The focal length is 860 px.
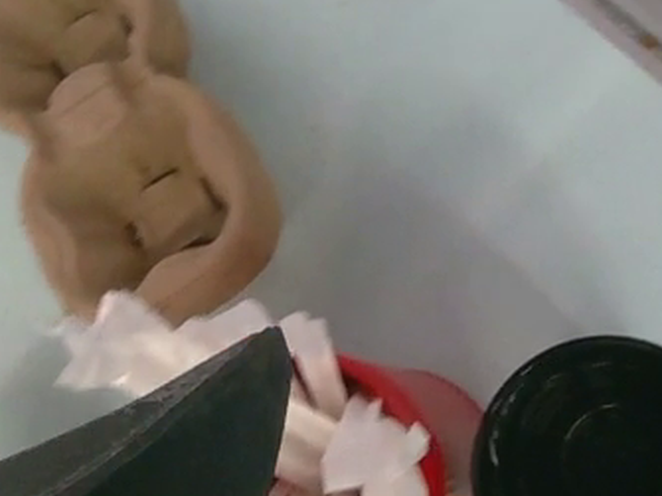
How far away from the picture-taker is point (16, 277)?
527mm

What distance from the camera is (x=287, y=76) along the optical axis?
495 millimetres

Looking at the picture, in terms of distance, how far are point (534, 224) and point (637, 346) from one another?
0.166 m

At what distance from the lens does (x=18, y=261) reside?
52.9 centimetres

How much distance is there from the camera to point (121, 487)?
94mm

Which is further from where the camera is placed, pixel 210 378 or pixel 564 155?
pixel 564 155

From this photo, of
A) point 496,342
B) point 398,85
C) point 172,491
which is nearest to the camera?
point 172,491

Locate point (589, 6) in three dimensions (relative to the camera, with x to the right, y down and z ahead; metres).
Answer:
(0.141, -0.132, 0.449)

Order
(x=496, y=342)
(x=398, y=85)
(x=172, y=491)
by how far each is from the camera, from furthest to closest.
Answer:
(x=398, y=85) > (x=496, y=342) > (x=172, y=491)

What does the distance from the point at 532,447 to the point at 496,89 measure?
0.686 ft

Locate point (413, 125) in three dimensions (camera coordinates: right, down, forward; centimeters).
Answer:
(4.6, -6.6, 46.2)

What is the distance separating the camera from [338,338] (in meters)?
0.452

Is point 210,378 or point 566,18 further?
point 566,18

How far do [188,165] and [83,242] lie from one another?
6.2cm

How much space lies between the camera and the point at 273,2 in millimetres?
508

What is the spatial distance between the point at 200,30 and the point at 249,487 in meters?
0.423

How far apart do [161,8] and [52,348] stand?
0.643 feet

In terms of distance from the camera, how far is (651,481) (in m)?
0.330

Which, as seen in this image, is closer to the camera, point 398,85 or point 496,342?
point 496,342

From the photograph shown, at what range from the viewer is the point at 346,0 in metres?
0.492

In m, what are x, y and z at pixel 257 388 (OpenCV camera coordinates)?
(-0.010, 0.022, 0.137)

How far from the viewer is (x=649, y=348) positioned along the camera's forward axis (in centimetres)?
26.5

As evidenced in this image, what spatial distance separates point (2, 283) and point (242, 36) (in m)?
0.193
